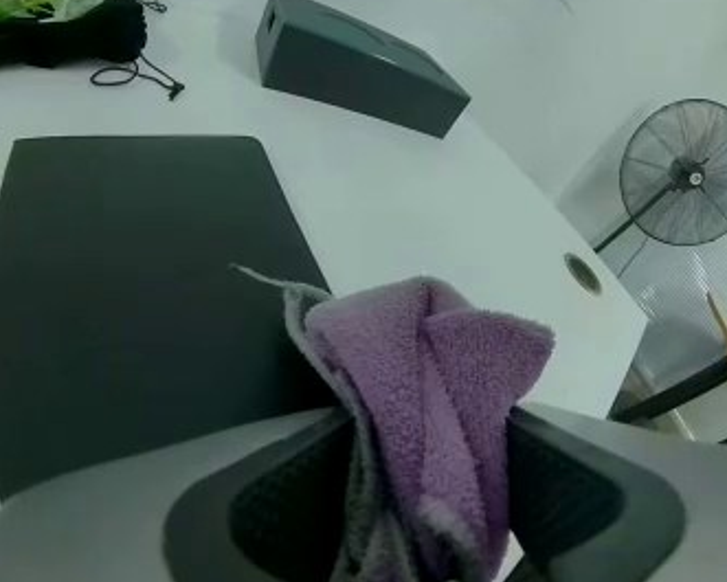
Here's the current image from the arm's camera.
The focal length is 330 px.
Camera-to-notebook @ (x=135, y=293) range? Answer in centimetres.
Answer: 12.5 centimeters
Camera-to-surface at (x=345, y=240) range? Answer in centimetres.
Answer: 21.4 centimeters
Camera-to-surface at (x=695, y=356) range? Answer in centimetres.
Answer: 168.5 centimeters
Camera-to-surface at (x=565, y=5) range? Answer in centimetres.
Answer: 49.9 centimeters
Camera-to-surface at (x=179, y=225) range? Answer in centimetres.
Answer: 15.0 centimeters
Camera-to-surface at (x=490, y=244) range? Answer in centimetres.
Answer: 29.5 centimeters
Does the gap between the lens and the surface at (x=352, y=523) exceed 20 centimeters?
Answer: no
